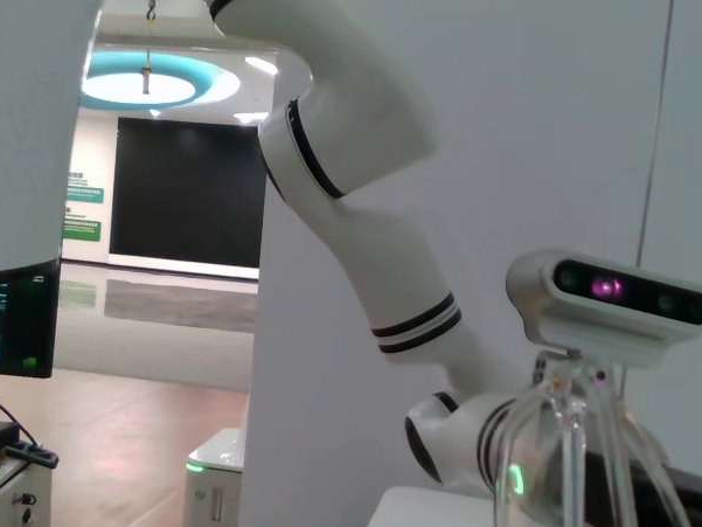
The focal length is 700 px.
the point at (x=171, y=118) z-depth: 4.87 meters
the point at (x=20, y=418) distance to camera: 2.57 meters
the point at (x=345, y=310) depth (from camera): 0.71 meters
